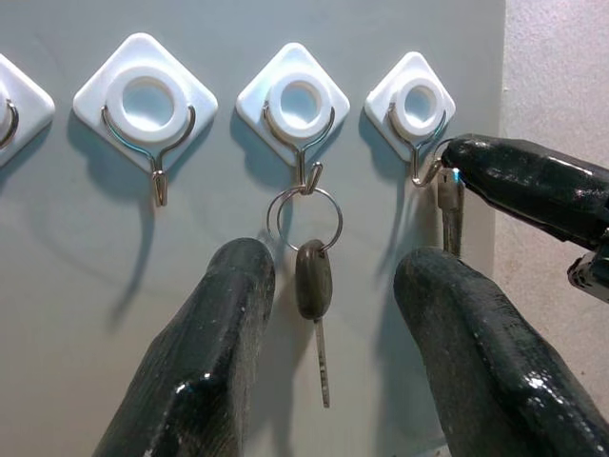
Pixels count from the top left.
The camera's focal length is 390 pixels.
Operator: Work out how far the silver key at <450, 205> is from the camera's viewpoint.
Robot: 0.181 m
Operator: Work out how far the surface at <402, 24> is from the camera's viewpoint.
Robot: 0.186 m
Operator: Work out how far the surface at <356, 331> is from the camera's viewpoint.
Robot: 0.202 m
